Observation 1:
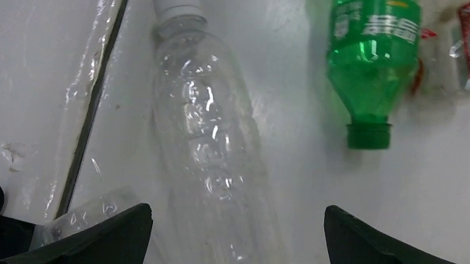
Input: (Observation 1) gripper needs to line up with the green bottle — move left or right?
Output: Right.
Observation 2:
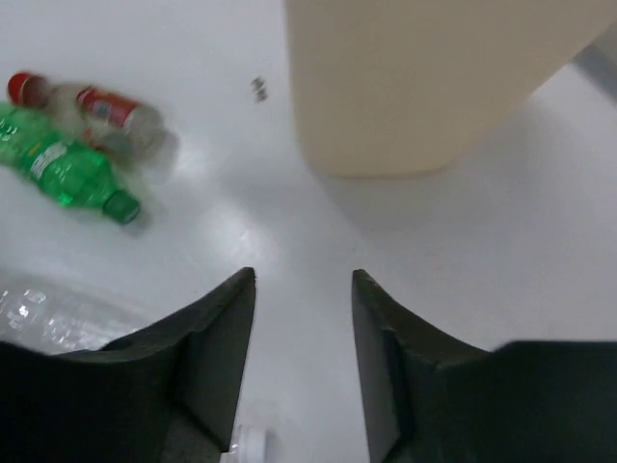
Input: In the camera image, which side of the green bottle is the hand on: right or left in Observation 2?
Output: Right.
